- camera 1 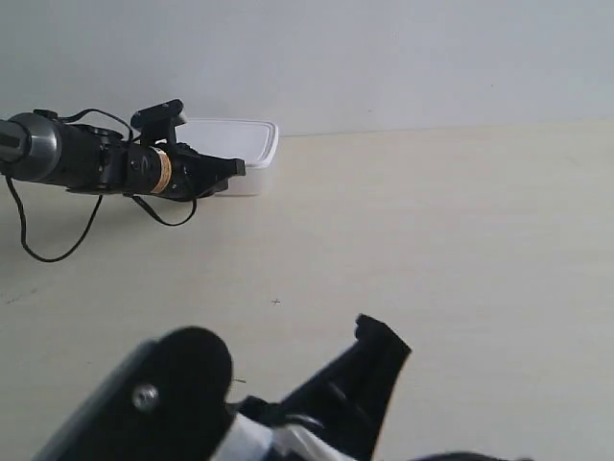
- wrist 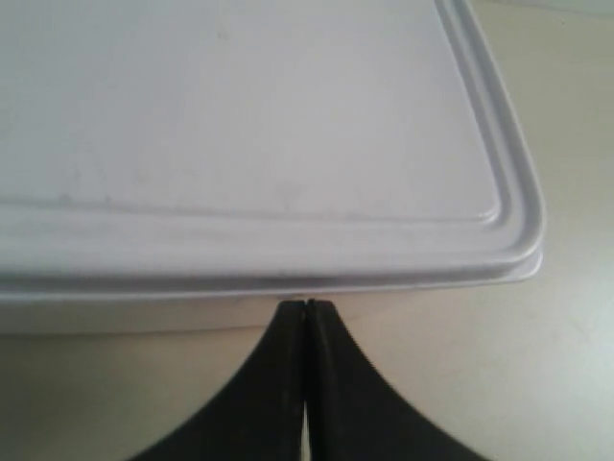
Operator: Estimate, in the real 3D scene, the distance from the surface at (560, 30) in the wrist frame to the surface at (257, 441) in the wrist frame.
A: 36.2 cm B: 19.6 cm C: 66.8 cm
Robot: A
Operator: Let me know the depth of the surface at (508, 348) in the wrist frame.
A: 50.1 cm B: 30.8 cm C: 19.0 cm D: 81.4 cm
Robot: C
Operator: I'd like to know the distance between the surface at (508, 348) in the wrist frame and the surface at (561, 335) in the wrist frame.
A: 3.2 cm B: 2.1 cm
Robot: A
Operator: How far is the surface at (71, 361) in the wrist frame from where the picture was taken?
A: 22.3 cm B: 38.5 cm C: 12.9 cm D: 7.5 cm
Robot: C
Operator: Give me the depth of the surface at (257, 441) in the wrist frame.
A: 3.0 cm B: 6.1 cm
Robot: B
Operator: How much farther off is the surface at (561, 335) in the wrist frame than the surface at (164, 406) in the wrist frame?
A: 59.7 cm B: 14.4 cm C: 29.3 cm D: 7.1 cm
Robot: D
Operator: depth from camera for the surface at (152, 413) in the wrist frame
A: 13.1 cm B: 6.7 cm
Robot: A
